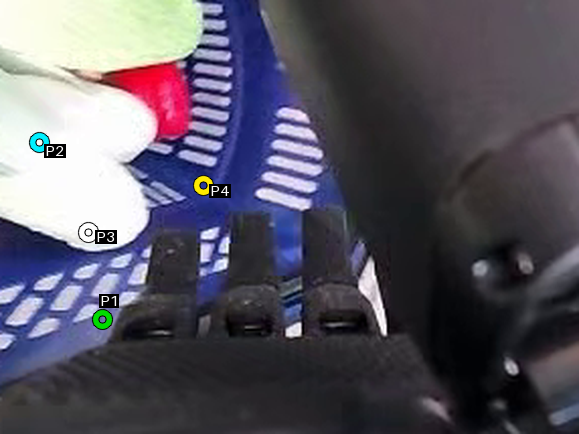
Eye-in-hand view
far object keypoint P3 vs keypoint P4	Keypoint P4.
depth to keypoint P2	15 in.
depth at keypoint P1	14 in.
